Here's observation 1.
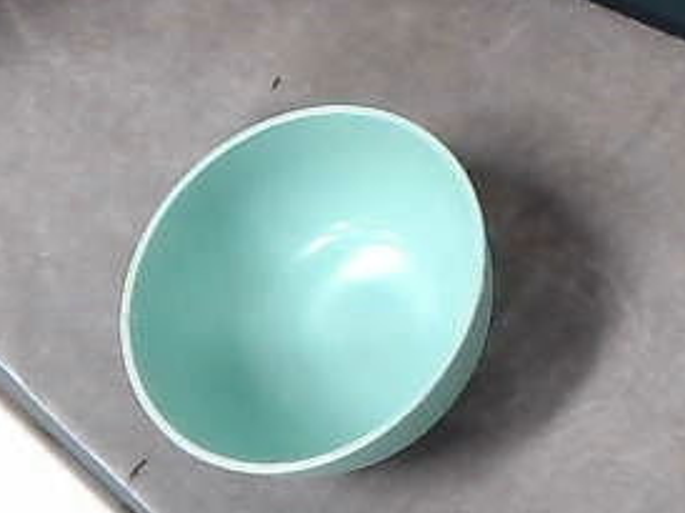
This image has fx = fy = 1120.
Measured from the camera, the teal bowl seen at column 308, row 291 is 39.4 cm away.
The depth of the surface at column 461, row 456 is 35.2 cm.
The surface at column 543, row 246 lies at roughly 37.1 cm from the camera.
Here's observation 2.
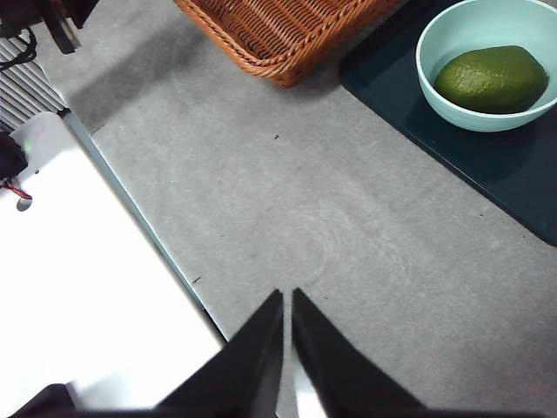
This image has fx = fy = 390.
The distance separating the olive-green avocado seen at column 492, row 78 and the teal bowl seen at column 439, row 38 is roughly 6.7 cm.
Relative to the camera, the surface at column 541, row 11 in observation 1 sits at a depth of 41.1 cm.
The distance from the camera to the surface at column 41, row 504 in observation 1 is 40.9 cm.
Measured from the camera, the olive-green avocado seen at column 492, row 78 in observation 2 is 30.3 cm away.
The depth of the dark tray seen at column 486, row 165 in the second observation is 33.0 cm.
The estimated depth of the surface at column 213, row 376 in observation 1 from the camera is 36.4 cm.
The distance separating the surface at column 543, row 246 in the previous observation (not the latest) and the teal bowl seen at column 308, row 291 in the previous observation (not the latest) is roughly 8.3 cm.
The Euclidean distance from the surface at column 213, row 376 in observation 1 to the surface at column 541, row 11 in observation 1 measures 17.7 cm.
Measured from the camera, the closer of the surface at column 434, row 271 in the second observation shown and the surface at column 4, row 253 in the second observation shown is the surface at column 434, row 271 in the second observation shown.
